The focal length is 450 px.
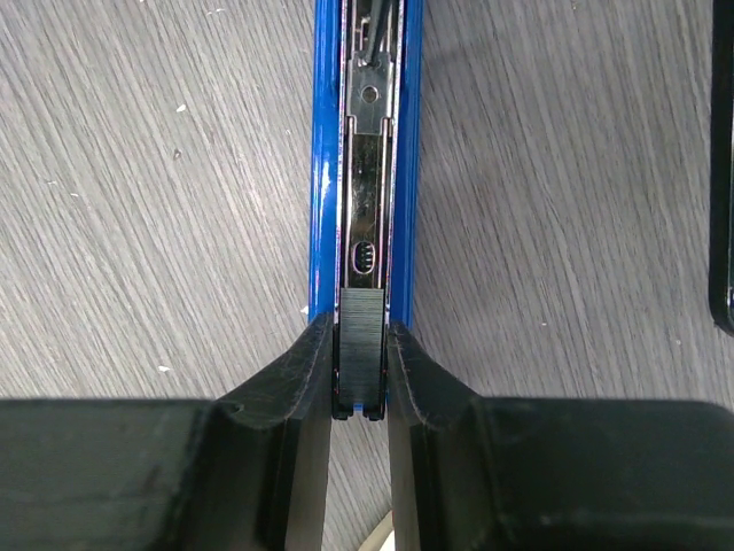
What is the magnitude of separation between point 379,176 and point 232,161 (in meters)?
0.058

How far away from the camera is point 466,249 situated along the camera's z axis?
155 mm

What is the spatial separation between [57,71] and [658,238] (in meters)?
0.209

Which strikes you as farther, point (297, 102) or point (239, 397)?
point (297, 102)

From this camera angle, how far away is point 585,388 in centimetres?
16.5

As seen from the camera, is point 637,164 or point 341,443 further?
point 341,443

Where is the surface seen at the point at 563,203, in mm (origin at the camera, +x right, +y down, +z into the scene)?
(66, -24, 150)

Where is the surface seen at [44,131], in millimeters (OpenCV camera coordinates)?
(-111, -49, 152)

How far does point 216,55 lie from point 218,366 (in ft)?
0.357

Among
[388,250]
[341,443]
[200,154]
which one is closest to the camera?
[388,250]

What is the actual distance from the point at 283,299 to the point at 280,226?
2.6 cm

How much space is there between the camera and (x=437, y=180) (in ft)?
0.494

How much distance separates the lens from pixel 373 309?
13.1 cm

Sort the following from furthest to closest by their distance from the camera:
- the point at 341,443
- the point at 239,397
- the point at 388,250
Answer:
the point at 341,443 > the point at 388,250 > the point at 239,397

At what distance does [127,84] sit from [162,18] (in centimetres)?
2.4

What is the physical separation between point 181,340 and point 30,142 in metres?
0.085

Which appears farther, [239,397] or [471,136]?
[471,136]

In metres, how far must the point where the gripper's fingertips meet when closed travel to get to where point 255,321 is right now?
0.042

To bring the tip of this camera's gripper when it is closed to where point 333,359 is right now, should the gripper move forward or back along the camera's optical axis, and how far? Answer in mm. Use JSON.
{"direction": "back", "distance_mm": 25}

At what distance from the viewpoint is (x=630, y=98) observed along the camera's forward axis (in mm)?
142

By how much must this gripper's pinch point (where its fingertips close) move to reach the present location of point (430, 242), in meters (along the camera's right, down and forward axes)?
(0.024, -0.029, 0.006)

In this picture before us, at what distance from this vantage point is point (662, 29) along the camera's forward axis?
137mm

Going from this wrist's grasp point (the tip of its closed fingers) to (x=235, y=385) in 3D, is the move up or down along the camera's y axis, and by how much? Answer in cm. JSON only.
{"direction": "down", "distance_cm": 2.4}

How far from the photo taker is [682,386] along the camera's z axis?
0.163 metres

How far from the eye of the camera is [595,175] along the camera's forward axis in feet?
0.485

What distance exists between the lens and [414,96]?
0.133 meters

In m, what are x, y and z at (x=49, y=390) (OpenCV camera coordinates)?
(-0.126, 0.046, 0.175)
